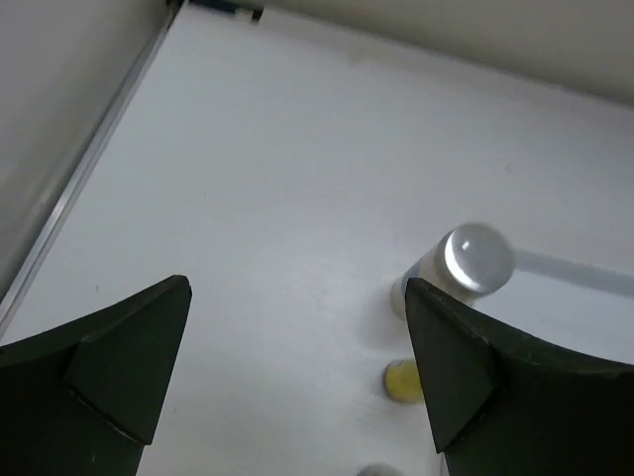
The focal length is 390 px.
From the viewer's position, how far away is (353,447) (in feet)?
1.25

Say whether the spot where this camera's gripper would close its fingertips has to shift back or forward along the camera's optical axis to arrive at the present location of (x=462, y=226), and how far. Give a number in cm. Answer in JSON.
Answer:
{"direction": "forward", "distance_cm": 16.5}

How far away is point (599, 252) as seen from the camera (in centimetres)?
48.7

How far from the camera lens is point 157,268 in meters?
0.43

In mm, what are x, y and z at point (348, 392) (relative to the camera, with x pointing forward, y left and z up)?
(401, -40, -155)

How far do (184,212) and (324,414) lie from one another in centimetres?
27.1

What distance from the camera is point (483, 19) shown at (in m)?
0.53

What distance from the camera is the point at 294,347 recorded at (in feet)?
1.35

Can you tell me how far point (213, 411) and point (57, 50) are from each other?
0.43m

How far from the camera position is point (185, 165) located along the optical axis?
0.48m

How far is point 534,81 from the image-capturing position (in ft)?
1.92

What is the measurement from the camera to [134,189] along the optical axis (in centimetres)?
46.1

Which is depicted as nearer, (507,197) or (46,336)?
(46,336)

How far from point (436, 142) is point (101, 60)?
45.9 centimetres

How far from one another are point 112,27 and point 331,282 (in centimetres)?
44.1

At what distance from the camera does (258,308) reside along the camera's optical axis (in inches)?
16.64

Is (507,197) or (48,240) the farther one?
(507,197)

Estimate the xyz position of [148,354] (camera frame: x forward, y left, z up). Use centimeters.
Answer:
(11.4, 4.7, -3.3)

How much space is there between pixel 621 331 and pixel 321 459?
0.38 m

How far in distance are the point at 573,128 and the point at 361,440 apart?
1.704ft

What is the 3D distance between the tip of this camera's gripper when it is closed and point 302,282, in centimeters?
29.0

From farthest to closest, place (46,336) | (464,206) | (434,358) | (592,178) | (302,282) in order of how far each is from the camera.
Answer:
1. (592,178)
2. (464,206)
3. (302,282)
4. (434,358)
5. (46,336)

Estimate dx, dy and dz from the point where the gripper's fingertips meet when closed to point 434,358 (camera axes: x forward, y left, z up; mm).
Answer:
(-35, -42, -18)

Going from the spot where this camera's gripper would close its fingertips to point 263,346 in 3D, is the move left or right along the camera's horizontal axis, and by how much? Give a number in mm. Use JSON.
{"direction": "left", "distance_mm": 44}

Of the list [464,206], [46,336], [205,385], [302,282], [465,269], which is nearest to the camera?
[46,336]

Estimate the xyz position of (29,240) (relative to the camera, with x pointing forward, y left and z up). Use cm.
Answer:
(45.8, 33.4, 0.2)
